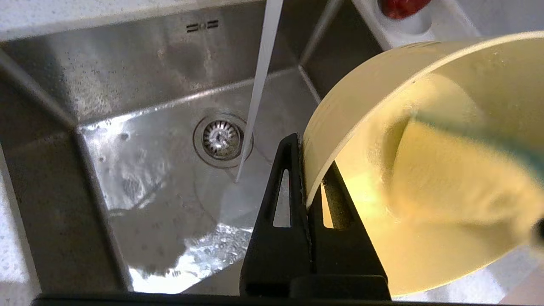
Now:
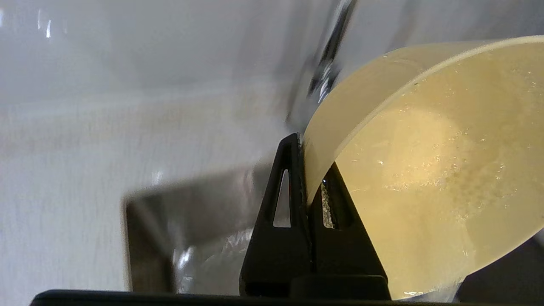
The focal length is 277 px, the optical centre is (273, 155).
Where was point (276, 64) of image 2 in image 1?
out of view
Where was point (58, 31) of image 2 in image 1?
out of view
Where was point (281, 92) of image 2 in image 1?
out of view
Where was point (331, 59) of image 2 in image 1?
out of view
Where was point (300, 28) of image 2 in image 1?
out of view
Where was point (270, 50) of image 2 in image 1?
out of view
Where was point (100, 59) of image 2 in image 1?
out of view
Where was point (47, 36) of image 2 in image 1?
out of view
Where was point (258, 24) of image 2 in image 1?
out of view
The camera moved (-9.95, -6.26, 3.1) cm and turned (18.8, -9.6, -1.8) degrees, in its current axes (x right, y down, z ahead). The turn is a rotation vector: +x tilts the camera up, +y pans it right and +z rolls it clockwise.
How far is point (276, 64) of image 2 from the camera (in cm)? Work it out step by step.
In image 1: out of view, so can't triangulate
Depth ≈ 45.6 cm
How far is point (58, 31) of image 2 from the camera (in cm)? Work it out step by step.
In image 1: out of view, so can't triangulate
Depth ≈ 32.2 cm
